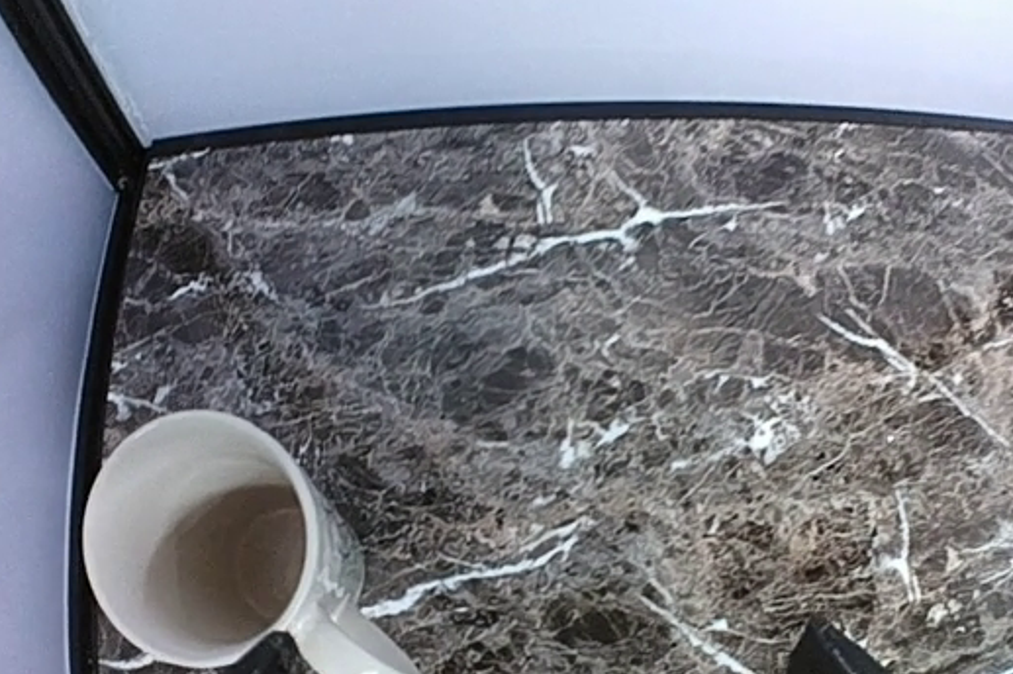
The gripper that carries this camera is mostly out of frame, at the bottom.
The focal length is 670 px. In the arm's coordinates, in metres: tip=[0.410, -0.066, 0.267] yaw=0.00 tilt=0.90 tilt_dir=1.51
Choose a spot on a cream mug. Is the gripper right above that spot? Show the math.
Cream mug: at (218, 549)
Where the gripper would land: (507, 647)
Error right in the picture ≈ -0.148 m
Error up in the picture ≈ 0.039 m
Picture right, in the arm's axes = (cos(yaw), sin(yaw)) = (cos(0.00), sin(0.00)) = (1.000, 0.000)
Picture up, in the arm's axes = (-sin(yaw), cos(yaw)) = (0.000, 1.000)
Move = error right · picture right + error up · picture up = -0.148 · (1.000, 0.000) + 0.039 · (0.000, 1.000) = (-0.148, 0.039) m
Target = tip + move = (0.410, -0.066) + (-0.148, 0.039) = (0.262, -0.027) m
Distance to move = √((-0.148)² + 0.039²) = 0.153 m
Lined up (within 0.02 m)? 0.153 ≥ 0.02, so no
